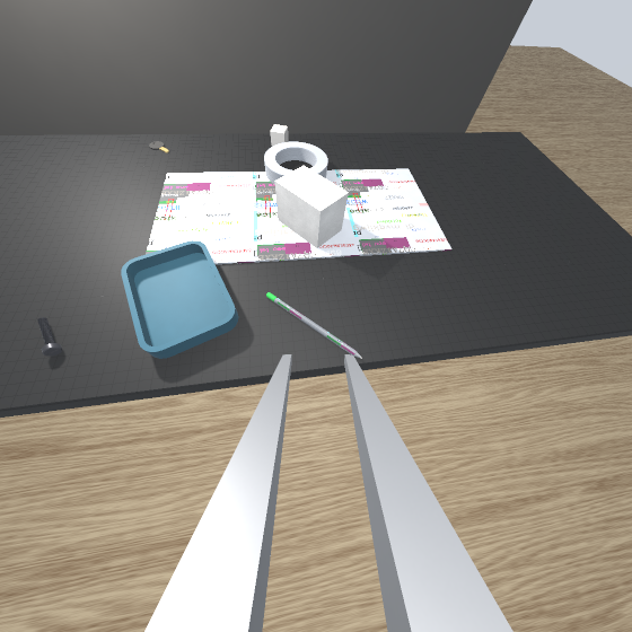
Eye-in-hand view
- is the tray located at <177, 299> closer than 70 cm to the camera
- Yes
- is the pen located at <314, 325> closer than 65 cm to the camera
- Yes
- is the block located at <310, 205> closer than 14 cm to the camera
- No
